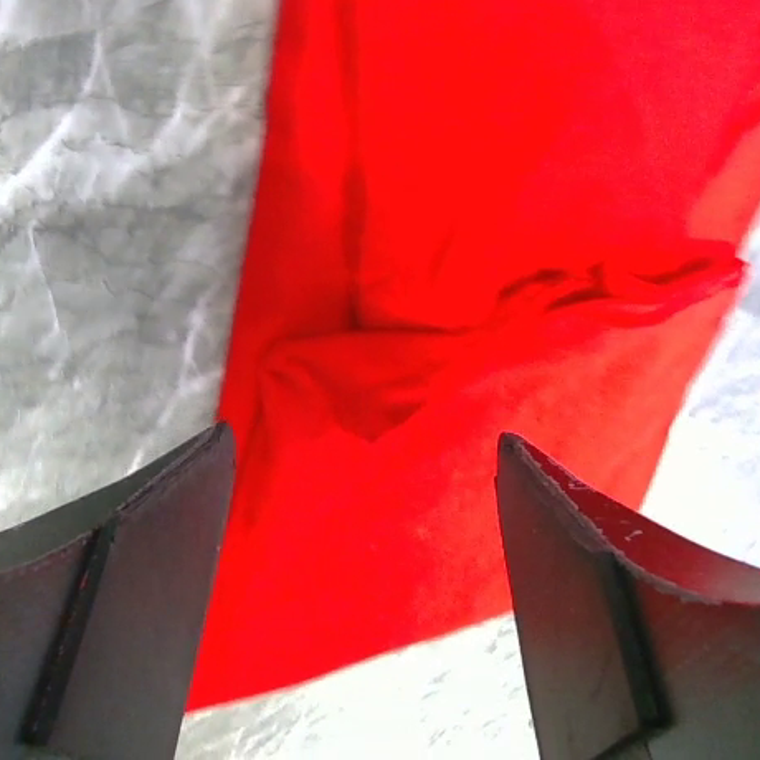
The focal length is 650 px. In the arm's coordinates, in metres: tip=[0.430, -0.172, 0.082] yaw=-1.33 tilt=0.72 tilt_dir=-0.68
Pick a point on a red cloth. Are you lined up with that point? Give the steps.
Red cloth: at (521, 164)
Going straight down, the gripper lands at: (268, 362)
Offset right in the picture ≈ 0.089 m
Offset up in the picture ≈ 0.048 m
Picture right, in the arm's axes = (cos(yaw), sin(yaw)) = (cos(-1.33), sin(-1.33)) = (0.238, -0.971)
Picture up, in the arm's axes = (-sin(yaw), cos(yaw)) = (0.971, 0.238)
Move = offset right · picture right + offset up · picture up = 0.089 · (0.238, -0.971) + 0.048 · (0.971, 0.238) = (0.068, -0.075) m
Goal = tip + move = (0.430, -0.172) + (0.068, -0.075) = (0.498, -0.247) m
Distance to move = √(0.068² + (-0.075)²) = 0.101 m
Lined up (within 0.02 m)? 0.101 ≥ 0.02, so no
